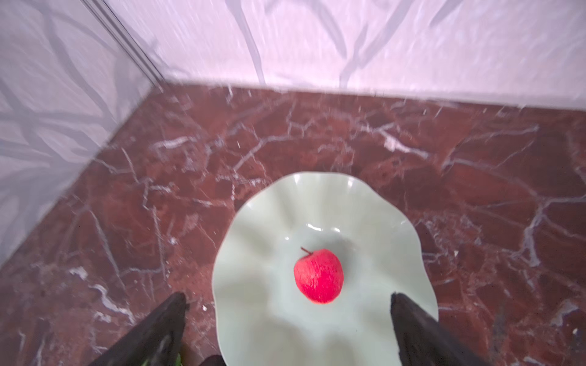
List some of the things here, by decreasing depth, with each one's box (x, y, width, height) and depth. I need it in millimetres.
white scalloped bowl: [212, 172, 226, 194]; 247 mm
red apple: [294, 248, 50, 56]; 221 mm

